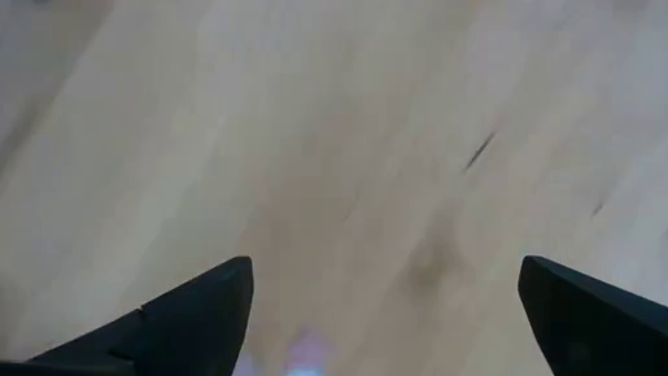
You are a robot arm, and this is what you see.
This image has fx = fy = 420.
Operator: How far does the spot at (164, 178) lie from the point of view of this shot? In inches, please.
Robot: Estimated at 10.4 inches.
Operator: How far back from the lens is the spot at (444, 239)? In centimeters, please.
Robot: Depth: 27.0 centimeters.
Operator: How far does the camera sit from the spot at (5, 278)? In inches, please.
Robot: Maybe 10.3 inches.
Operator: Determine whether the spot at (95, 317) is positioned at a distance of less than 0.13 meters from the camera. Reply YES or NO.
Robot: NO
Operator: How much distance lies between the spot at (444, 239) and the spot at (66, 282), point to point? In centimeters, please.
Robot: Around 24.0 centimeters.
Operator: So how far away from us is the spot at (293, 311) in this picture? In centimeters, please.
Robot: Close to 26.8 centimeters.
